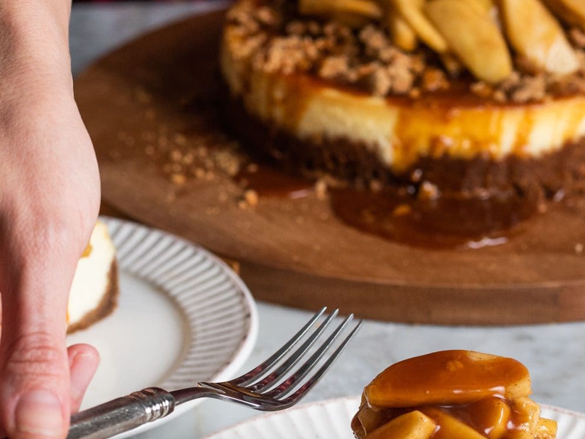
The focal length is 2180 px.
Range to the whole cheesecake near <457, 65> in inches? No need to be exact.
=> The camera is 41 in from the whole cheesecake near <457, 65>.
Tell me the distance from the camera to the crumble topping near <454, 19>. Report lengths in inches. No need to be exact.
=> 40 in, roughly.
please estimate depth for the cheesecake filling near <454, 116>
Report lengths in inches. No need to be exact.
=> About 39 in from the camera.
